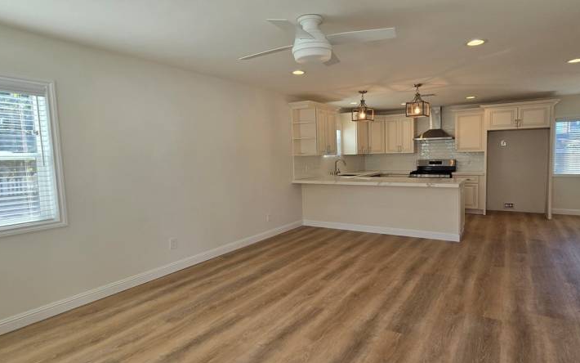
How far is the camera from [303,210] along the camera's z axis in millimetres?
6159

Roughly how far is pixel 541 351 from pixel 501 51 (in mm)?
2800

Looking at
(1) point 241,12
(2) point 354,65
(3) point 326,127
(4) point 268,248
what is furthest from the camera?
(3) point 326,127

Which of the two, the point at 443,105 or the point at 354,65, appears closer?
the point at 354,65

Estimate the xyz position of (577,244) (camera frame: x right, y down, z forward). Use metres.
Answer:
(4.10, 0.90, 4.36)

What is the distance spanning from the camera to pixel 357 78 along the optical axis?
169 inches

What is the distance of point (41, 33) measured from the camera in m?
2.73

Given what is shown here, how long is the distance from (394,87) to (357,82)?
83 cm

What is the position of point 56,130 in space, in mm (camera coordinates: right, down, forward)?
(-2059, -453, 2862)

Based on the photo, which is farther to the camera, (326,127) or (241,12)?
(326,127)

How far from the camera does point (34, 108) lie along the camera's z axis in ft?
9.09

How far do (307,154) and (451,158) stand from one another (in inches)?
143

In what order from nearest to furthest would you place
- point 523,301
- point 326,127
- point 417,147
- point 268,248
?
point 523,301, point 268,248, point 326,127, point 417,147

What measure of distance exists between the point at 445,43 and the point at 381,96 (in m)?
2.81

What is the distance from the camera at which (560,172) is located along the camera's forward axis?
20.3 ft

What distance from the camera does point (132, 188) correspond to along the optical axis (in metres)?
3.43

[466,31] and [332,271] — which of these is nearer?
[466,31]

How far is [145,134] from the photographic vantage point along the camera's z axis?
3.52 m

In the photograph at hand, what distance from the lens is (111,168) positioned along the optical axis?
3253mm

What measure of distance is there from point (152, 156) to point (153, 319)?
1715mm

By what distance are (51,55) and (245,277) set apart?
283 centimetres

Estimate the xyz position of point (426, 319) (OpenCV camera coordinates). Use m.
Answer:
(1.14, 1.15, 2.60)

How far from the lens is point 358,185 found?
5.45 meters
